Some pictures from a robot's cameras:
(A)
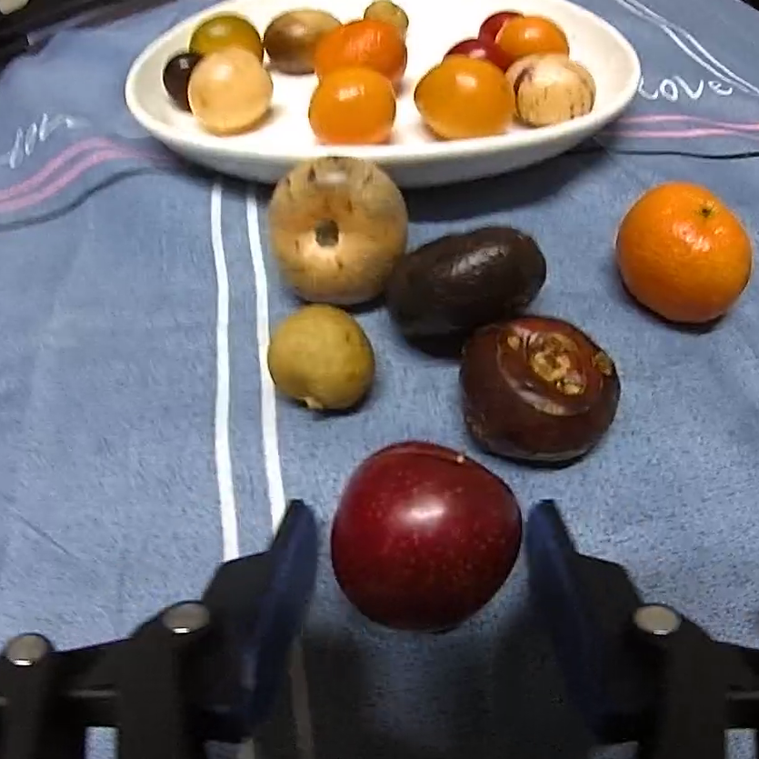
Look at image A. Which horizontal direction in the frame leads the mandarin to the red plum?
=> Left
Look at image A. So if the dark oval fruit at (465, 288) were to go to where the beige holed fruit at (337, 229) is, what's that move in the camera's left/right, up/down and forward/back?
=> Left by 3.6 cm; up by 2.1 cm; forward by 1.9 cm
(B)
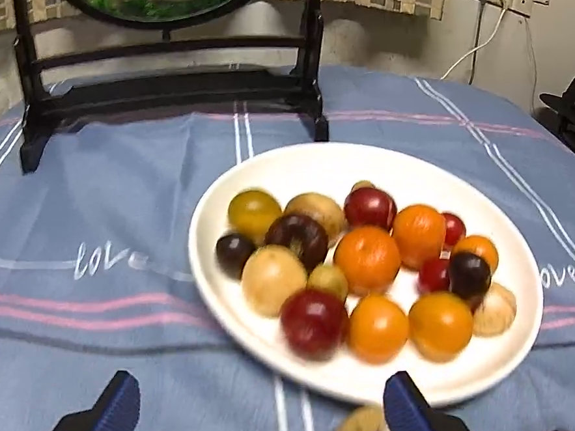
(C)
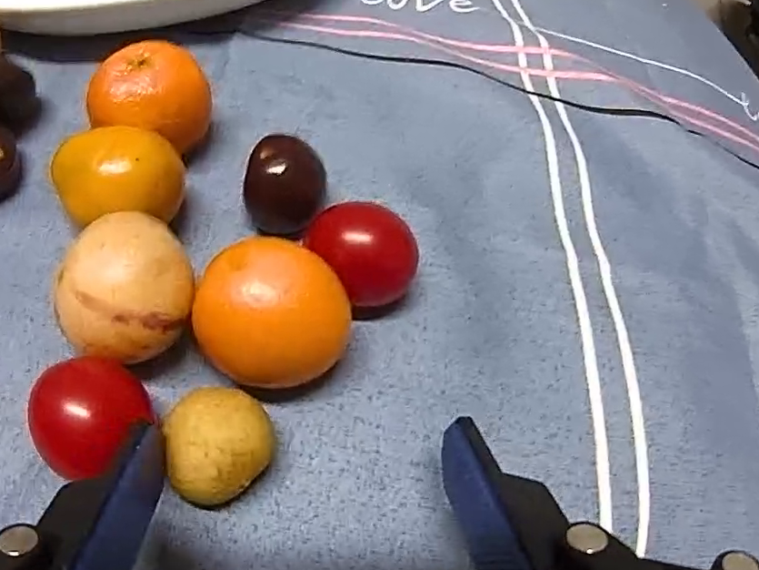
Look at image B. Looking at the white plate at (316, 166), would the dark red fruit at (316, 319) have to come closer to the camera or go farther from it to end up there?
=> Farther
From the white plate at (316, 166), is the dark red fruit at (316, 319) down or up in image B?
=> Down
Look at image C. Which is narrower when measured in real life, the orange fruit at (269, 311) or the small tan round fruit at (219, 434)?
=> The small tan round fruit
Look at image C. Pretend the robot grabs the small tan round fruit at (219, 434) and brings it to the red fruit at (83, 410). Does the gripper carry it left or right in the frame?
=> Left
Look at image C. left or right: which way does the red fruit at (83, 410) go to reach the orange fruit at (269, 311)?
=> Right
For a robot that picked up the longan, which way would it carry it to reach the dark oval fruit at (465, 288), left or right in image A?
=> Right
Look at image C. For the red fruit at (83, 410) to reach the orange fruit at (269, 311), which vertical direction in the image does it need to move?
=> Up
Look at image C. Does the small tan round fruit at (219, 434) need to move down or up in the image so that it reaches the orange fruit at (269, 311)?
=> Up
